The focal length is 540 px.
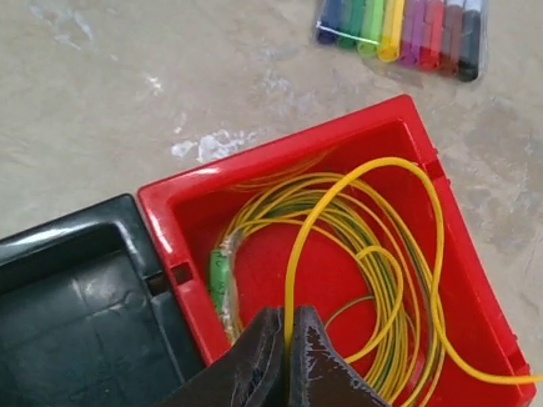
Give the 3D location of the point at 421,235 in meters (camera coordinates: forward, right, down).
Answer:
(0.236, 0.068, 0.014)

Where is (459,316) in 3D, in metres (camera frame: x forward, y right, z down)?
(0.229, 0.083, 0.050)

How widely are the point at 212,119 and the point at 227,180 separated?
9.1cm

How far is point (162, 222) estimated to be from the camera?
197mm

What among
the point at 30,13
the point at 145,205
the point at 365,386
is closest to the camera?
the point at 365,386

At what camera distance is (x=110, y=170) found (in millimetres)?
277

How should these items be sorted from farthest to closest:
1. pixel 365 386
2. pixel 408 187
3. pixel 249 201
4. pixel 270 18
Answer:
pixel 270 18 > pixel 249 201 > pixel 408 187 > pixel 365 386

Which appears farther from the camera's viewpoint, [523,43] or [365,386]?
[523,43]

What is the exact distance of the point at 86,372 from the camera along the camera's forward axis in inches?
10.13

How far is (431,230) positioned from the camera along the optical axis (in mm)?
227

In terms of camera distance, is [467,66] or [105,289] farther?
[467,66]

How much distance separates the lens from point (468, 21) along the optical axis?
1.023 ft

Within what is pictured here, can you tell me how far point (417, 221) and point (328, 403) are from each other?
16.9cm

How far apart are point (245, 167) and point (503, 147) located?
0.621 ft

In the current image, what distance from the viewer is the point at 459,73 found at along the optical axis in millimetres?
313

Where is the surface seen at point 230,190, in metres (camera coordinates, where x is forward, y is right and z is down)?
(0.218, -0.016, -0.005)

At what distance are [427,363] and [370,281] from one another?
0.195ft

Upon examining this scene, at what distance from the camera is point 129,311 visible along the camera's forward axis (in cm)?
26.4

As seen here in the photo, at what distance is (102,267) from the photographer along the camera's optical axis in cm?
26.5

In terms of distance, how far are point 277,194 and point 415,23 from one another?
0.437ft

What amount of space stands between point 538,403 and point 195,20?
293mm

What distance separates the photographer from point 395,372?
0.267 metres

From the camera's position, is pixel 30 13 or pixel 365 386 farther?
pixel 30 13
